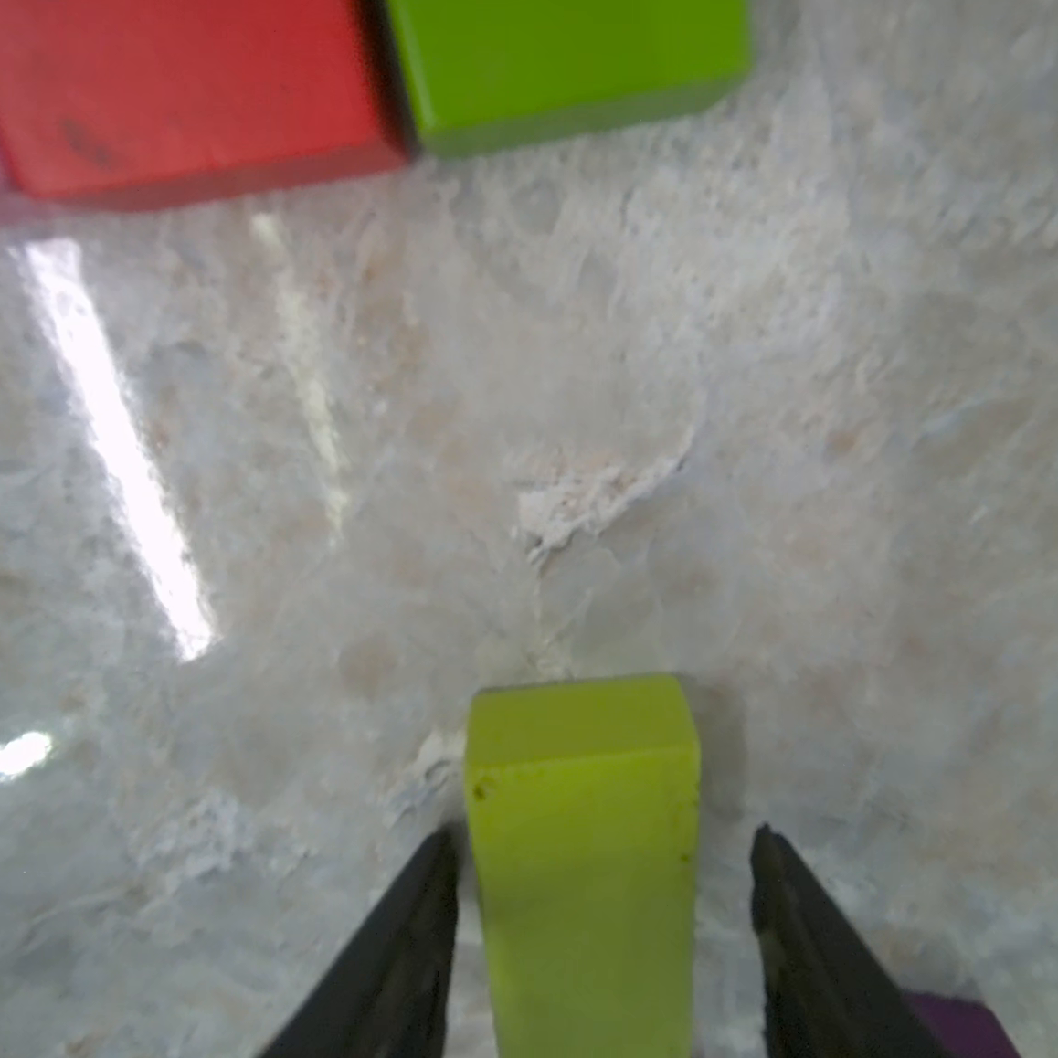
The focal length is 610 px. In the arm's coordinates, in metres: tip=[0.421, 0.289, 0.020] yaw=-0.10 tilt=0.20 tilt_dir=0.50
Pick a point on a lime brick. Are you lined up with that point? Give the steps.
Lime brick: pixel (581, 848)
Spot straight below the gripper: (617, 863)
Offset right in the image ≈ -0.006 m
Offset up in the image ≈ 0.013 m
Image right, in the arm's axes = (cos(yaw), sin(yaw)) = (cos(-0.10), sin(-0.10)) = (0.995, -0.100)
Image up, in the arm's axes = (-sin(yaw), cos(yaw)) = (0.100, 0.995)
Move = offset right · image right + offset up · image up = -0.006 · (0.995, -0.100) + 0.013 · (0.100, 0.995) = (-0.005, 0.014) m
Target = tip + move = (0.421, 0.289) + (-0.005, 0.014) = (0.416, 0.303) m
Distance to move = √((-0.005)² + 0.014²) = 0.015 m
Lined up (within 0.02 m)? 0.015 < 0.02, so yes
